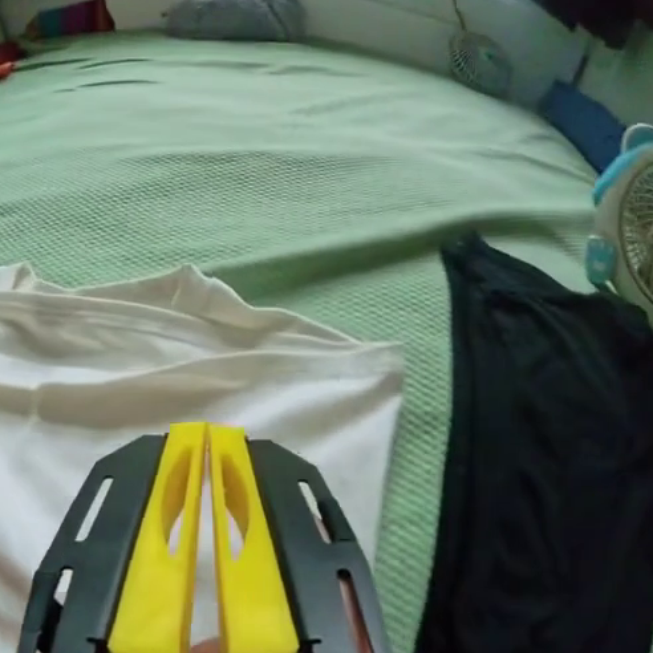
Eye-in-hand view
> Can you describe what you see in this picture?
A yellow and black gripper is held over a white piece of clothing on a bed, with a black garment beside it and fans nearby.
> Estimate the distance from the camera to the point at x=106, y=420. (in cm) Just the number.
19.3
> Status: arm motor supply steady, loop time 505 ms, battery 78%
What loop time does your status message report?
505 ms
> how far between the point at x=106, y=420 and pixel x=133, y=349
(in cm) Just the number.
5.2
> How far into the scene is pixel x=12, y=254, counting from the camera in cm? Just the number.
26.2
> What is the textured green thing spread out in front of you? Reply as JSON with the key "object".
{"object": "bedspread"}
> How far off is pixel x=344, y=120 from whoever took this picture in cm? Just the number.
56.8
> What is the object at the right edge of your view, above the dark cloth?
It is a small fan with a round grille.
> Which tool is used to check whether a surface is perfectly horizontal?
A spirit level
